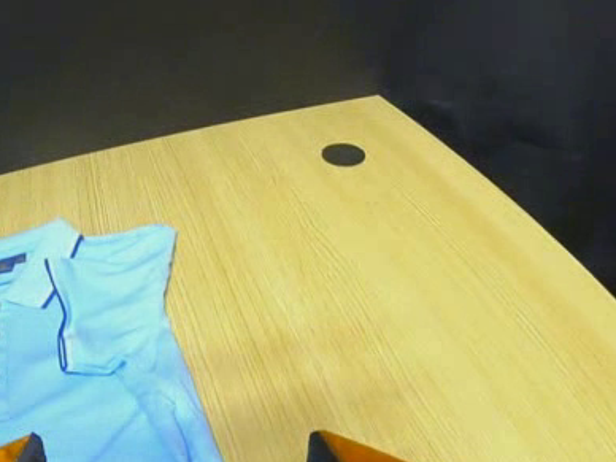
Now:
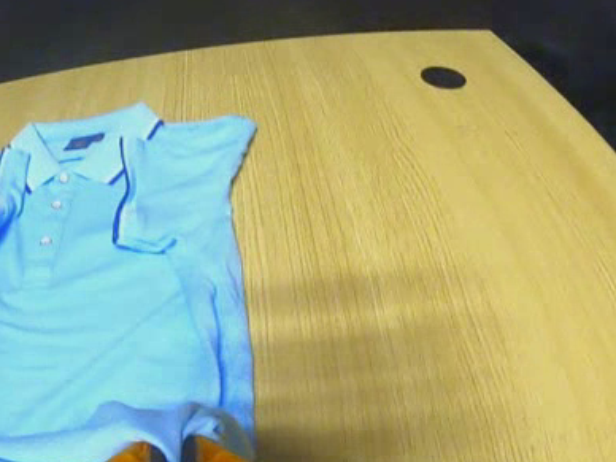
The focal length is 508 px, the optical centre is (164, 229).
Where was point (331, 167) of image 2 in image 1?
[254, 265]
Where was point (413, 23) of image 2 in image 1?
[306, 99]
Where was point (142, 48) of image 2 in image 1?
[42, 151]
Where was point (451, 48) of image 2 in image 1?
[346, 121]
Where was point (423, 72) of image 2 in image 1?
[323, 151]
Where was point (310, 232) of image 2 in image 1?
[249, 335]
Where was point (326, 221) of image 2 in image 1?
[262, 321]
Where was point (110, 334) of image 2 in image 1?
[83, 461]
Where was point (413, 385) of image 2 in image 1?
hidden
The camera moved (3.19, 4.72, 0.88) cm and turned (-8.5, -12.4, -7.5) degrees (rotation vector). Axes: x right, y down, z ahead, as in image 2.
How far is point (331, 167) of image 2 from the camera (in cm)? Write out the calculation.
Same point in image 1: (254, 265)
Lens distortion: too large to triangulate
Depth ≈ 41.1 cm
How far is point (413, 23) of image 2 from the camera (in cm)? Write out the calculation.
Same point in image 1: (306, 99)
Lens distortion: too large to triangulate
Depth ≈ 54.8 cm
